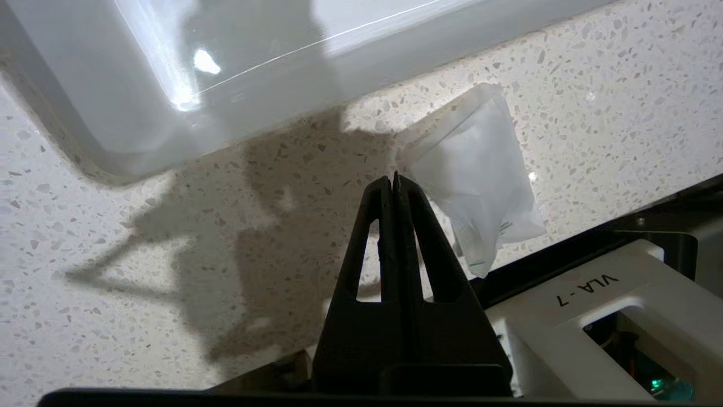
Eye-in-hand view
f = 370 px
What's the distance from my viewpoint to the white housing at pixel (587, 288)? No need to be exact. Around 34 centimetres.
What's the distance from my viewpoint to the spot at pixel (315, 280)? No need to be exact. Around 20 centimetres.
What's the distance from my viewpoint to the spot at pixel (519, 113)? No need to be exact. Around 19 centimetres.
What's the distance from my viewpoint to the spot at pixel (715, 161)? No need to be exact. Around 23 centimetres.
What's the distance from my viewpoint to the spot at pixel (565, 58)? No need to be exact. Around 18 centimetres.
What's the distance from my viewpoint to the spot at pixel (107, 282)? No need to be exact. Around 18 centimetres.
